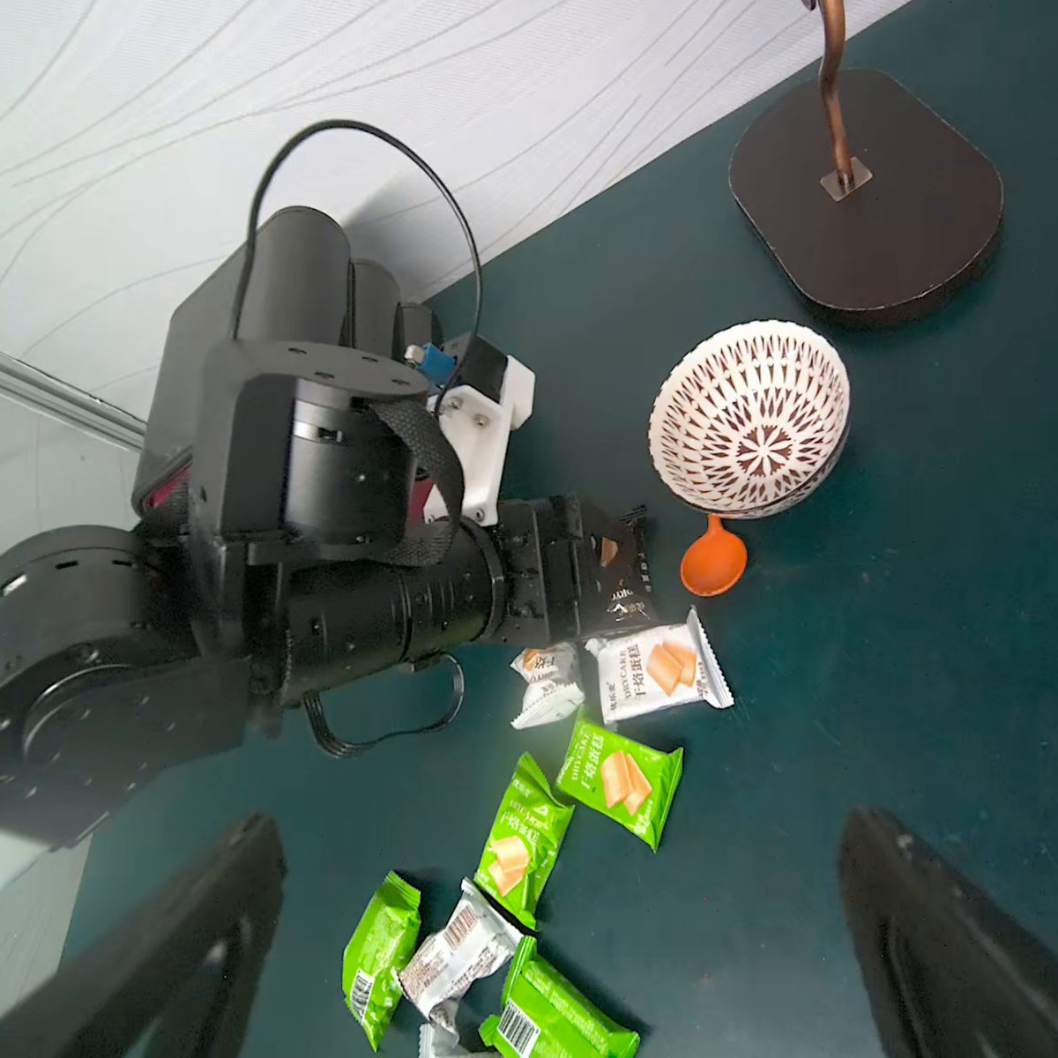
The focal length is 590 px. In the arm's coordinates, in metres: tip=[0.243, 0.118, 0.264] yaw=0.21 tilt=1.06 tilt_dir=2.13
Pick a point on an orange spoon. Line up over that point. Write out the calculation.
Orange spoon: pixel (716, 560)
Where the gripper would land: (829, 864)
Offset right in the image ≈ -0.032 m
Offset up in the image ≈ 0.156 m
Image right, in the arm's axes = (cos(yaw), sin(yaw)) = (cos(0.21), sin(0.21)) = (0.978, 0.208)
Image up, in the arm's axes = (-sin(yaw), cos(yaw)) = (-0.208, 0.978)
Move = offset right × image right + offset up × image up = -0.032 × (0.978, 0.208) + 0.156 × (-0.208, 0.978) = (-0.064, 0.146) m
Goal = tip + move = (0.243, 0.118) + (-0.064, 0.146) = (0.179, 0.264) m
Length of the move = √((-0.064)² + 0.146²) = 0.159 m
Lined up to begin with (within 0.02 m)? 0.159 ≥ 0.02, so no
